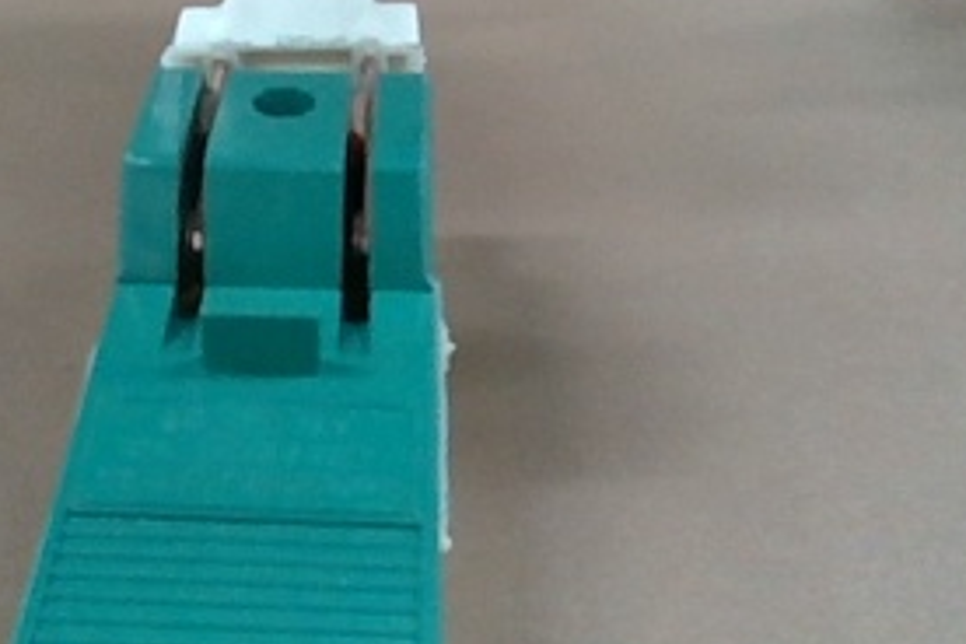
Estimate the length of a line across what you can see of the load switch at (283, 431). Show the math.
Actual span: about 4.3 cm
Opposite edges: (74, 429), (445, 433)
Span in the image = sqrt((445 - 74)^2 + (433 - 429)^2) = 371 px
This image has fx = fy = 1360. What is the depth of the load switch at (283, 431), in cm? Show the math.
Depth = focal length * actual span / span in the image = 1360 * 4.3 / 371 = 15.8 cm
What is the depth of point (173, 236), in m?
0.18
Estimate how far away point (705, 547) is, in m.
0.18
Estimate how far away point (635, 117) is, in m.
0.28
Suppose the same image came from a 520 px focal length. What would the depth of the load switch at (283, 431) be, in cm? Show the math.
Depth = focal length * actual span / span in the image = 520 * 4.3 / 371 = 6.0 cm
